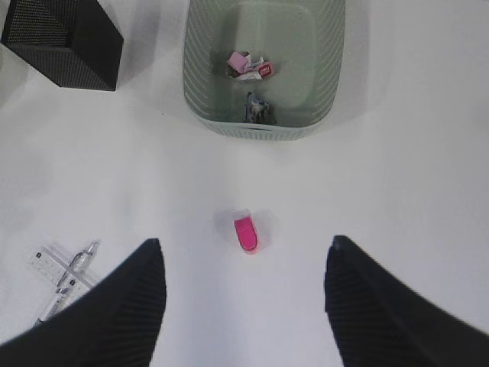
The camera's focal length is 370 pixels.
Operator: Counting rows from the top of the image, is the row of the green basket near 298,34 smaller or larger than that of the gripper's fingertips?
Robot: Smaller.
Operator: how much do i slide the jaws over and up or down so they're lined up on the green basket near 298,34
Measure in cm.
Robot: Right: 7.7 centimetres and up: 3.1 centimetres.
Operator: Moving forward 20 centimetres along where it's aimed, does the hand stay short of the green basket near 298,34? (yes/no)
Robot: Yes.
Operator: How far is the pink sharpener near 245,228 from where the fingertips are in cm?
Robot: 27.3 centimetres.
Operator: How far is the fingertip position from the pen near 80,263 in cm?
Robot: 35.7 centimetres.
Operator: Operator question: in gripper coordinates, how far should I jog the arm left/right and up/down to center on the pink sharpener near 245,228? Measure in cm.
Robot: Right: 0.7 centimetres and down: 14.6 centimetres.
